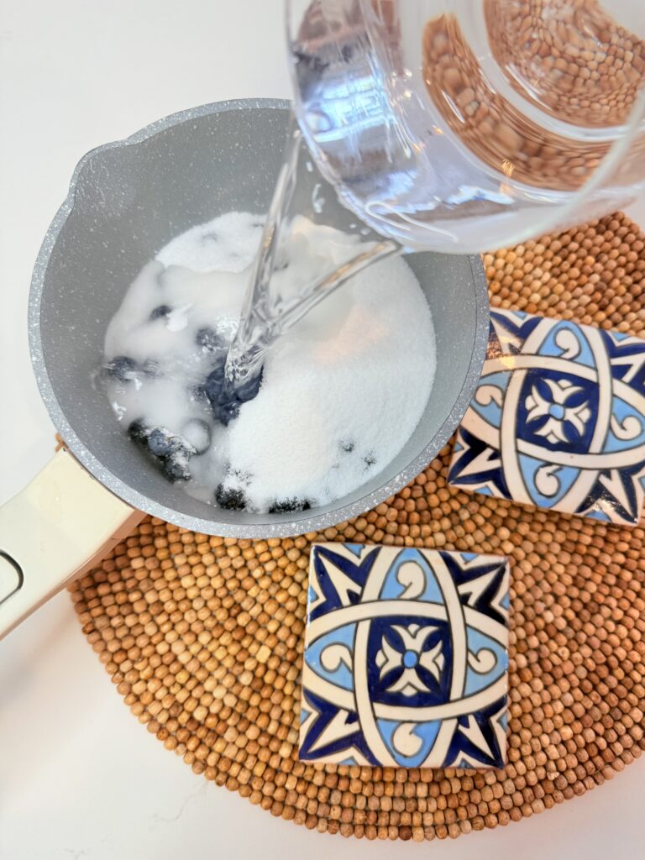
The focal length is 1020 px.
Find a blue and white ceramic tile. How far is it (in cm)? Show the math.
Position in the image: (405, 657)
Endpoints: (396, 547), (414, 765)
Apparent size = √((414 − 396)² + (765 − 547)²) = 219 px
True size ≈ 9.1 cm
Depth = focal length × true size ÷ apparent size = 1020 × 9.1 ÷ 219 = 42.4 cm
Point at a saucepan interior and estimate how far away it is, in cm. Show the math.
Position in the image: (147, 220)
Endpoints: (58, 213), (446, 437)
Apparent size = √((446 − 58)² + (437 − 213)²) = 448 px
True size ≈ 17.7 cm
Depth = focal length × true size ÷ apparent size = 1020 × 17.7 ÷ 448 = 40.3 cm
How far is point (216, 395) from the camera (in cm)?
42.0
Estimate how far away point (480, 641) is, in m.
0.427
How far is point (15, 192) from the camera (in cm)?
48.7
